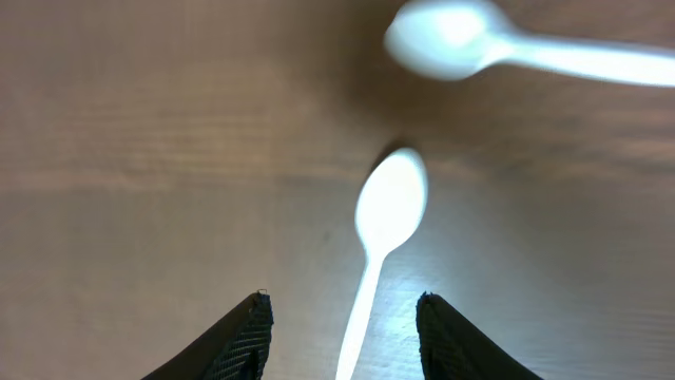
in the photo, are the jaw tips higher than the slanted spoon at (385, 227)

No.

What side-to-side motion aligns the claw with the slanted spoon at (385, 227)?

1.2 inches to the right.

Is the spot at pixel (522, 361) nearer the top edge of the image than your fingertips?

No.

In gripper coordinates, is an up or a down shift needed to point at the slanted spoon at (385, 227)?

Down.

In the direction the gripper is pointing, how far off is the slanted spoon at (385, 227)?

4.7 inches.

